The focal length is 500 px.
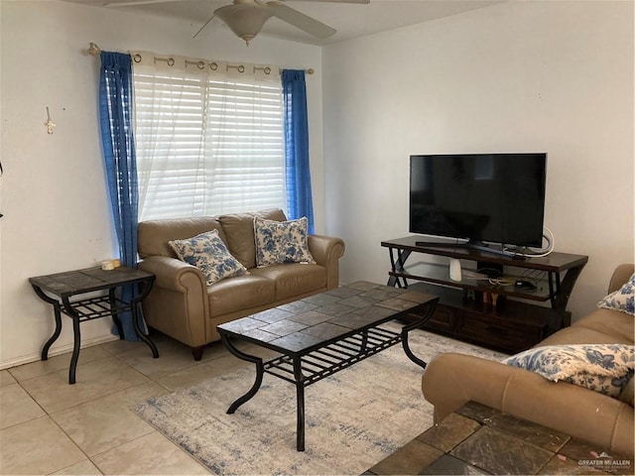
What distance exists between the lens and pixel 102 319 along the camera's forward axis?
12.4ft

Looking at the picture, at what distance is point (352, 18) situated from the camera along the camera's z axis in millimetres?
3957

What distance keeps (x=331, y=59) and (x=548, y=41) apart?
6.89 feet

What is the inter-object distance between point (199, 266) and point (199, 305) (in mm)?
393

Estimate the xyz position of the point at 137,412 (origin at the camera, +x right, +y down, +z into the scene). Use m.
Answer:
(-0.99, 0.95, 2.75)

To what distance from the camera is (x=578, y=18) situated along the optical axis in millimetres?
3285

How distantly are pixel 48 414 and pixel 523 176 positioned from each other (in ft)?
10.6

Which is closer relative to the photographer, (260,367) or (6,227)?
(260,367)

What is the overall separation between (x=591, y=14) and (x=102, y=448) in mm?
3813

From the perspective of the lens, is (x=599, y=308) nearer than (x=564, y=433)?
No

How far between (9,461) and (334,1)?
2.71 m

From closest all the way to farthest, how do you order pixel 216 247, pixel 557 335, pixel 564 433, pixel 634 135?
pixel 564 433
pixel 557 335
pixel 634 135
pixel 216 247

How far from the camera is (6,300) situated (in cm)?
334

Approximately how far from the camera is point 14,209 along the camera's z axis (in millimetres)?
3307

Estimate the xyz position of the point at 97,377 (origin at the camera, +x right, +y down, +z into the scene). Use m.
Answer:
(-1.40, 0.89, 3.20)

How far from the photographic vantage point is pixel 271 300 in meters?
3.78

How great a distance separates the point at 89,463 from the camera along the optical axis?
90.7 inches

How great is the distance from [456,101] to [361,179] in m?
1.19

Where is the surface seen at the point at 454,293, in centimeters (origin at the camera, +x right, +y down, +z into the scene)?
(109, 44, 399)

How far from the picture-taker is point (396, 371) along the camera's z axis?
3.16 meters

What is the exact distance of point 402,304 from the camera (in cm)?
287

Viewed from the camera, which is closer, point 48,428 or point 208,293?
point 48,428

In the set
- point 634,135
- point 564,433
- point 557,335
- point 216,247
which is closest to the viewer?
point 564,433
